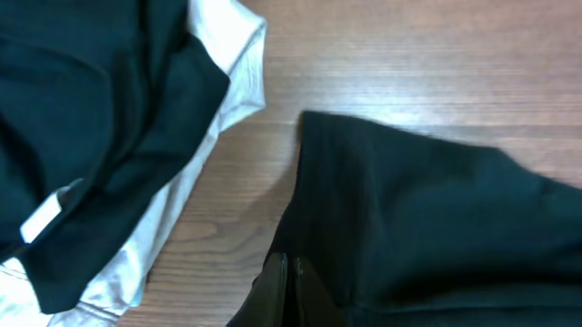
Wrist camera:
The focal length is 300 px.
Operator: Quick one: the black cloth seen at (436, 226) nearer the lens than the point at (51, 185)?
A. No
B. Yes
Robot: A. No
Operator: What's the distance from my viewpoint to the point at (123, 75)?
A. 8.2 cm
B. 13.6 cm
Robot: B. 13.6 cm
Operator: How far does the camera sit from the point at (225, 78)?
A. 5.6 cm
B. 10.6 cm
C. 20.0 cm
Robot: C. 20.0 cm
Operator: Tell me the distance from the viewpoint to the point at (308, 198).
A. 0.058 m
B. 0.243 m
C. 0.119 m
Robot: B. 0.243 m
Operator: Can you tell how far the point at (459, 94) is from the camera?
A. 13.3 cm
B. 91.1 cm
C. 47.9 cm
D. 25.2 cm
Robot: D. 25.2 cm
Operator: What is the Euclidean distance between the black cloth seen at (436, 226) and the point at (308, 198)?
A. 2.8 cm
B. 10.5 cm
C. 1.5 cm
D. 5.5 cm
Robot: B. 10.5 cm
